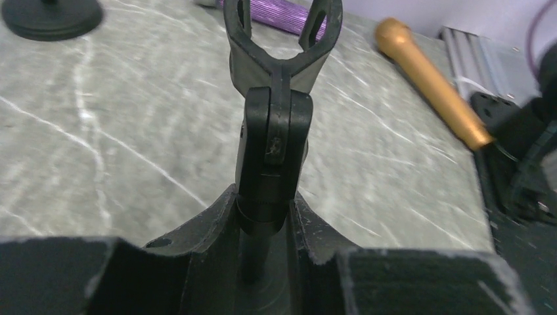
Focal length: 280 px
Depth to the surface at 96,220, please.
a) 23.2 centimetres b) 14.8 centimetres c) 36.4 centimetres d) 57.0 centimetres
a)
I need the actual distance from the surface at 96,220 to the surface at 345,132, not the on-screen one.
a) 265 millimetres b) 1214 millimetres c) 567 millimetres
a)
